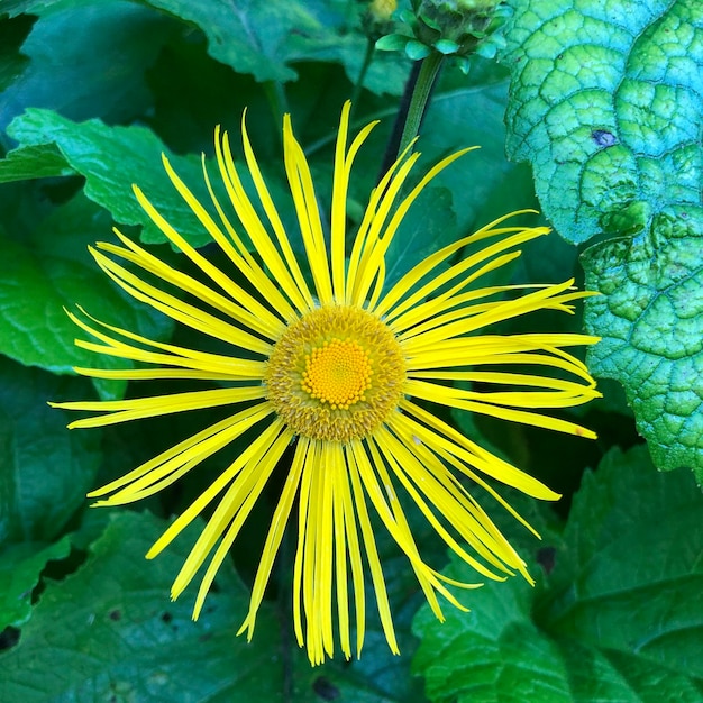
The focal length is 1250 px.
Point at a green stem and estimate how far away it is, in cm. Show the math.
Pixel: (420, 98)
Edge pixels: (399, 154), (436, 52)
Apparent size = sqrt((436 - 399)^2 + (154 - 52)^2) = 109 px
Physical size ≈ 2.3 cm
Distance from the camera = focal length * physical size / apparent size = 1250 * 2.3 / 109 = 26.4 cm
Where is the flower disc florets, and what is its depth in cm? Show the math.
Pixel: (336, 374)
Edge pixels: (279, 414), (392, 332)
Apparent size = sqrt((392 - 279)^2 + (414 - 332)^2) = 140 px
Physical size ≈ 3.2 cm
Distance from the camera = focal length * physical size / apparent size = 1250 * 3.2 / 140 = 28.6 cm
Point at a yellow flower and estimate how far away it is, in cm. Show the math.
Pixel: (337, 386)
Edge pixels: (135, 189), (503, 575)
Apparent size = sqrt((503 - 135)^2 + (575 - 189)^2) = 533 px
Physical size ≈ 11.9 cm
Distance from the camera = focal length * physical size / apparent size = 1250 * 11.9 / 533 = 27.9 cm
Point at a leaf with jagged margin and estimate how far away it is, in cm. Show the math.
Pixel: (119, 170)
Edge pixels: (20, 116), (209, 237)
Apparent size = sqrt((209 - 20)^2 + (237 - 116)^2) = 224 px
Physical size ≈ 5.2 cm
Distance from the camera = focal length * physical size / apparent size = 1250 * 5.2 / 224 = 29.0 cm
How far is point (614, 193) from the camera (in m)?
0.264
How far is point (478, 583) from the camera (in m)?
0.298
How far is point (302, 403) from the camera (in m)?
0.283
